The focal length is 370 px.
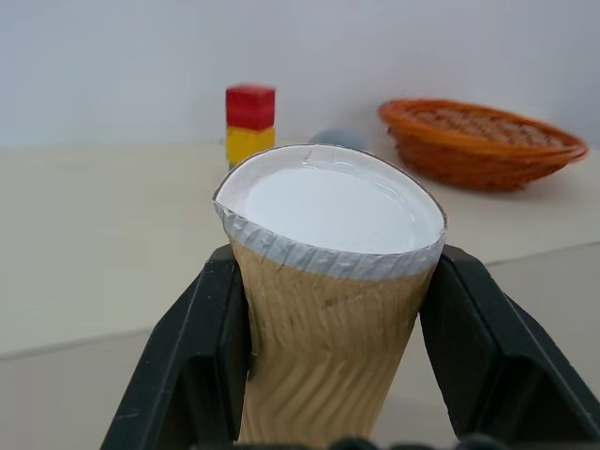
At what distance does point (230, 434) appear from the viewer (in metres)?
0.066

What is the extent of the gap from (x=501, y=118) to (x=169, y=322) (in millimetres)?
686

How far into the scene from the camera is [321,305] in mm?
68

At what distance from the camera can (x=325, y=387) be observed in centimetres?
7.7

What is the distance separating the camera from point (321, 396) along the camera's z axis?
78 millimetres

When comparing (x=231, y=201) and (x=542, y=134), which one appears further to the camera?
(x=542, y=134)

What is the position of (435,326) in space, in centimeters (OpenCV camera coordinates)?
(3.0, 2.3, 8.1)

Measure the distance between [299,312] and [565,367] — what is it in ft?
0.154

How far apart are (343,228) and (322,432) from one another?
0.047 m

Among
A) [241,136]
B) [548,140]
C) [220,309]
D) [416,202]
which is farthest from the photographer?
[548,140]

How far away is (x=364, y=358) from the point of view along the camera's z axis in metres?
0.076

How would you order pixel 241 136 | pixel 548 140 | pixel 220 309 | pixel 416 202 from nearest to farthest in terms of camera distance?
pixel 220 309, pixel 416 202, pixel 241 136, pixel 548 140

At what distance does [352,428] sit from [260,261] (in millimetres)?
48

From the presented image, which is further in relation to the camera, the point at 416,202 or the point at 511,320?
the point at 416,202

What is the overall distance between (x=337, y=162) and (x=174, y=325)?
0.202 ft

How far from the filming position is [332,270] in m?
0.065

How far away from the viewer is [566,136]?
523mm

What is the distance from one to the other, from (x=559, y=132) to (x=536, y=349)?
23.84 inches

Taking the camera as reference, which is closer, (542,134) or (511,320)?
(511,320)

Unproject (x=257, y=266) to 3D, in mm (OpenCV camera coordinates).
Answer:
(-8, 8, 70)

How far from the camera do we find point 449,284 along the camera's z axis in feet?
0.252

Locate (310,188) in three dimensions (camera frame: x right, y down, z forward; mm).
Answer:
(3, -9, 91)

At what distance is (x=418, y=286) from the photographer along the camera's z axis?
0.077 metres
